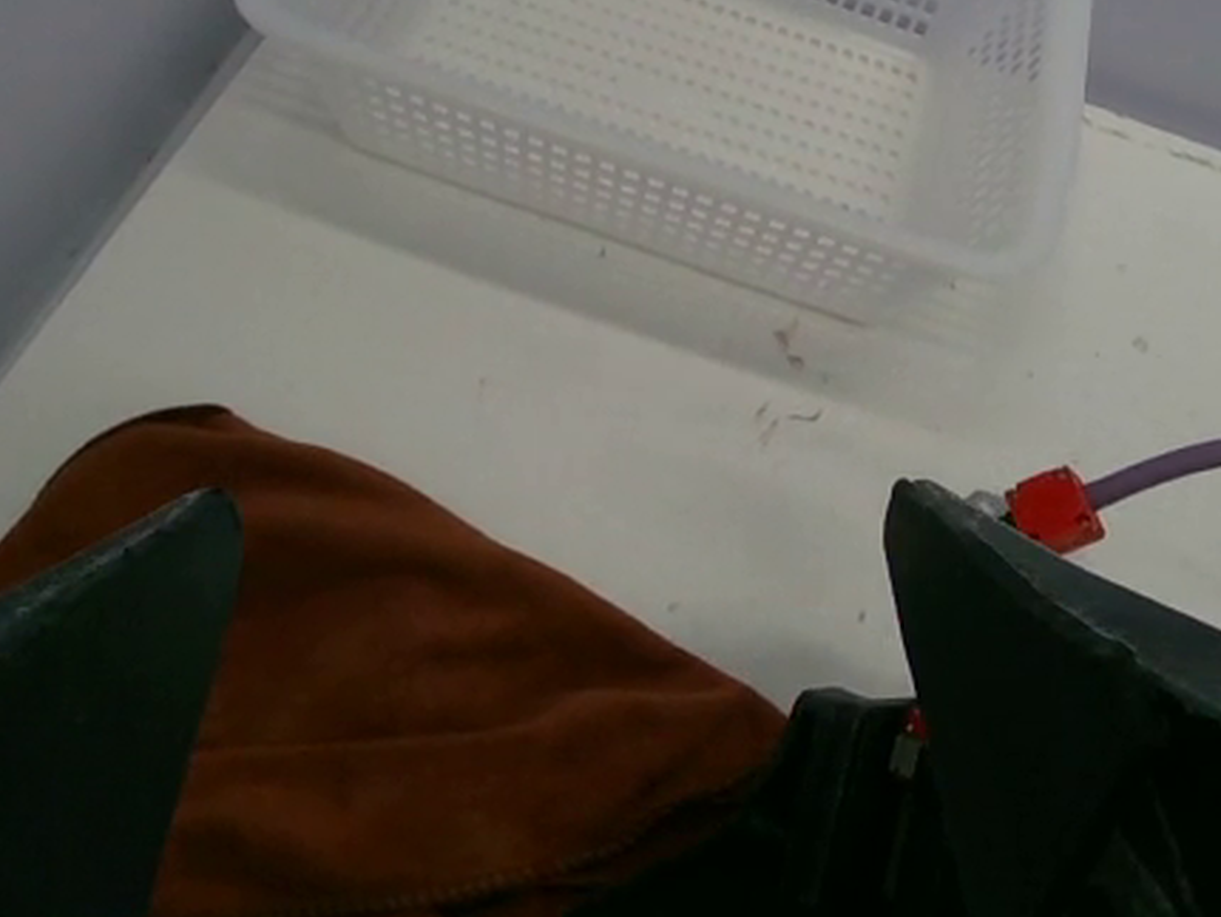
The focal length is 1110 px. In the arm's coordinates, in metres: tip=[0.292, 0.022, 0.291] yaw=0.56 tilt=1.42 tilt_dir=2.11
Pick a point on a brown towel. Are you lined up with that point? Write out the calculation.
Brown towel: pixel (447, 745)
Where the gripper would land if lowered vertically: (476, 820)
Offset right in the picture ≈ -0.012 m
Offset up in the picture ≈ 0.023 m
Picture right, in the arm's axes = (cos(yaw), sin(yaw)) = (cos(0.56), sin(0.56)) = (0.847, 0.531)
Picture up, in the arm's axes = (-sin(yaw), cos(yaw)) = (-0.531, 0.847)
Move = offset right × picture right + offset up × picture up = -0.012 × (0.847, 0.531) + 0.023 × (-0.531, 0.847) = (-0.022, 0.013) m
New position = tip + move = (0.292, 0.022) + (-0.022, 0.013) = (0.270, 0.035) m
Distance to move = √((-0.022)² + 0.013²) = 0.026 m
Lined up (within 0.02 m)? 0.026 ≥ 0.02, so no
